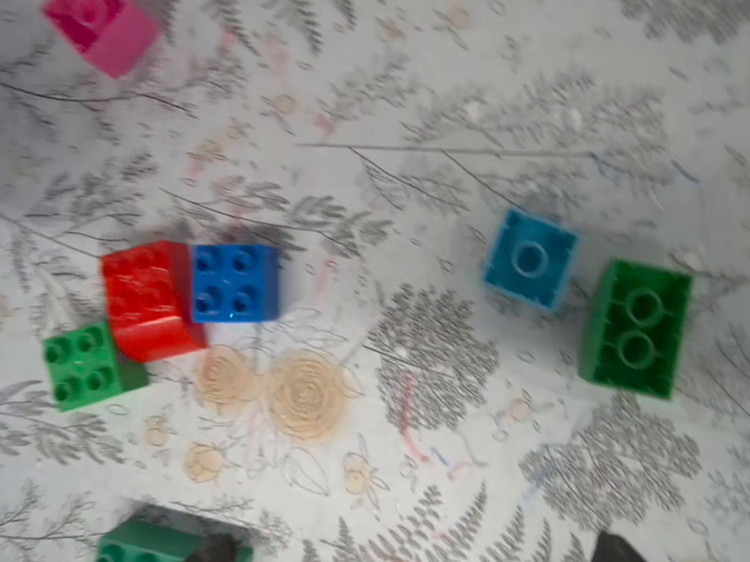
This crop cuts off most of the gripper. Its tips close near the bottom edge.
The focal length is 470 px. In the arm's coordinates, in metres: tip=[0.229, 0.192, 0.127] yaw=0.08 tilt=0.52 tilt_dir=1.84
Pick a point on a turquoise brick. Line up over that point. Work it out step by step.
Turquoise brick: at (531, 260)
Going straight down, the gripper lands at: (442, 426)
Error right in the picture ≈ 0.036 m
Error up in the picture ≈ 0.067 m
Picture right, in the arm's axes = (cos(yaw), sin(yaw)) = (cos(0.08), sin(0.08)) = (0.997, 0.080)
Picture up, in the arm's axes = (-sin(yaw), cos(yaw)) = (-0.080, 0.997)
Move = error right × picture right + error up × picture up = 0.036 × (0.997, 0.080) + 0.067 × (-0.080, 0.997) = (0.031, 0.070) m
New position = tip + move = (0.229, 0.192) + (0.031, 0.070) = (0.260, 0.262) m
Length of the move = √(0.031² + 0.070²) = 0.077 m
Lined up before moving (within 0.02 m)? 0.077 ≥ 0.02, so no
